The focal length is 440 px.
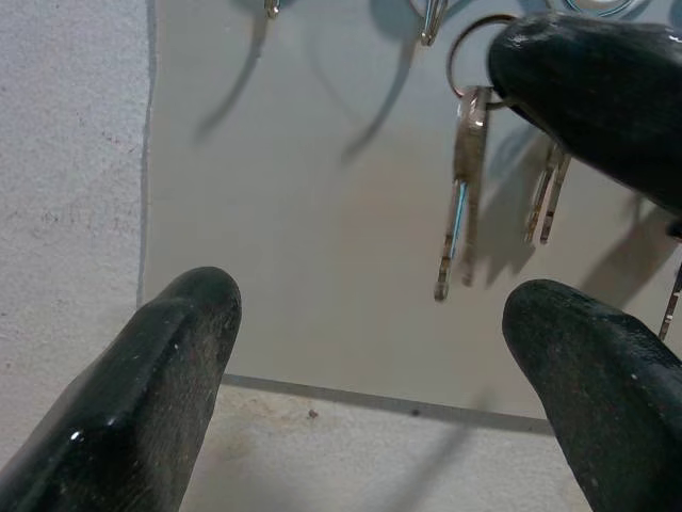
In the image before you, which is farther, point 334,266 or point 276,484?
point 276,484

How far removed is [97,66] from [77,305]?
115 mm

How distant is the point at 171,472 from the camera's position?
0.220ft

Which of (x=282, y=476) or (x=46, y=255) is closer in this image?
(x=46, y=255)

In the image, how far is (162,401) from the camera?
0.202 ft

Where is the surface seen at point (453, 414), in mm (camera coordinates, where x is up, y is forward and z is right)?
(-84, 230, 59)

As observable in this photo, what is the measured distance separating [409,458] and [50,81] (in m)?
0.26

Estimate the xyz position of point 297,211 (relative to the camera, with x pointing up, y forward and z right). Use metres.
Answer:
(0.021, 0.199, -0.022)

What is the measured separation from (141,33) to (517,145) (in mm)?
171

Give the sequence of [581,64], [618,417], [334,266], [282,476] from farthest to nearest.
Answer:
[282,476], [334,266], [581,64], [618,417]

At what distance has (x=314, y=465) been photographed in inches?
9.45

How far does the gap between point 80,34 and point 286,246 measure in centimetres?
12.7

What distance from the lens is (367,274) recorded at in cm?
20.6

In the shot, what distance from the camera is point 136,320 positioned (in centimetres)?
7.2

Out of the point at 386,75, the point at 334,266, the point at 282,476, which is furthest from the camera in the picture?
the point at 282,476

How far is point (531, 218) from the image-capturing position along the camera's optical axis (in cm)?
19.6

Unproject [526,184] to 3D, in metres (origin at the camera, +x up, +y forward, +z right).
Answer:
(0.033, 0.193, 0.082)

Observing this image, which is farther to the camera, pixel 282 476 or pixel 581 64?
pixel 282 476

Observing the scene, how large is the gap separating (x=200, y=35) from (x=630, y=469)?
20.1 cm

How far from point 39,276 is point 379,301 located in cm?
16.9

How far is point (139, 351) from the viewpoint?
6.4 centimetres

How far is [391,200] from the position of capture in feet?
0.65

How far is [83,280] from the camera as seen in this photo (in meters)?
0.21
